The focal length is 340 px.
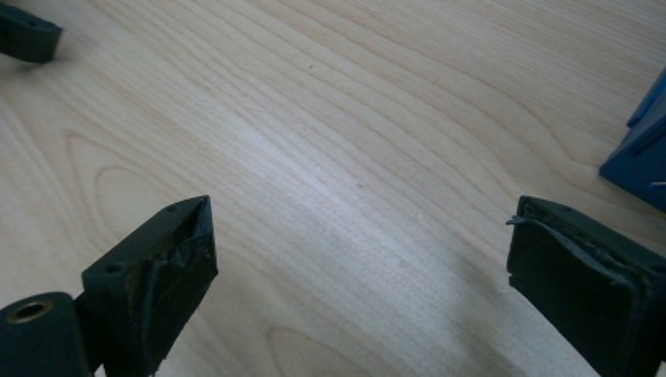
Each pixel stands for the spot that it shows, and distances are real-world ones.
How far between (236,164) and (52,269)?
7.9 centimetres

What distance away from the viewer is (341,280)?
4.59 inches

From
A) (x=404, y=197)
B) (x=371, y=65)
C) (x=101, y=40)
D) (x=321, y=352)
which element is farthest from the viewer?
(x=101, y=40)

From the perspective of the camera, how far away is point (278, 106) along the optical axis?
152mm

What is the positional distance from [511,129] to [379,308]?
8.9 cm

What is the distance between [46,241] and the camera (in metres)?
0.13

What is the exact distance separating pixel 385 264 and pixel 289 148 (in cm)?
6.1

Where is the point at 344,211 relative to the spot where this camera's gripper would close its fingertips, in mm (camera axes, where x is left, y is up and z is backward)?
(4, -2, -15)

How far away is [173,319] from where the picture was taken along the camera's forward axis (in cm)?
7.1

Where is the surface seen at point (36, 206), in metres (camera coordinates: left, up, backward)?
(0.123, -0.008, -0.141)

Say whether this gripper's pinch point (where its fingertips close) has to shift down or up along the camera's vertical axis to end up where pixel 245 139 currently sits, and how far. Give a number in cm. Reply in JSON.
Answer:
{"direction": "up", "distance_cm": 2.8}

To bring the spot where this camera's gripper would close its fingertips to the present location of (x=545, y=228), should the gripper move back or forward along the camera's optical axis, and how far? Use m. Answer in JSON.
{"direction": "back", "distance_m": 0.036}

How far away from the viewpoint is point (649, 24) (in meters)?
0.15

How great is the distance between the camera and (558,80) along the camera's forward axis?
146mm

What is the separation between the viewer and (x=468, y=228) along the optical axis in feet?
0.40

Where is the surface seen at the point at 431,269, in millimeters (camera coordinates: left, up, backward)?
(-34, -28, -116)

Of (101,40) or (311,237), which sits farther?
(101,40)

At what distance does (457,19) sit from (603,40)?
2.55 inches

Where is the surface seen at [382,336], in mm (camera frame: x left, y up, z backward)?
(-16, -47, -108)

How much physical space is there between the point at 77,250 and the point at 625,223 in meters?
0.20

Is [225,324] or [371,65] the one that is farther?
[371,65]

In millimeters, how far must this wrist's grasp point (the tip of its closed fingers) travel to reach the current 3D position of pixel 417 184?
30

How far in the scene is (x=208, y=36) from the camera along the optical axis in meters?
0.18

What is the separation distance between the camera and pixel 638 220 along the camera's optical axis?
117mm

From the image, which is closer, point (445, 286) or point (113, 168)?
point (445, 286)

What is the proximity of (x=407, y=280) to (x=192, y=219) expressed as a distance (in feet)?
0.24

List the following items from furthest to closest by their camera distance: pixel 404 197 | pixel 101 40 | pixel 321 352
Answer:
1. pixel 101 40
2. pixel 404 197
3. pixel 321 352
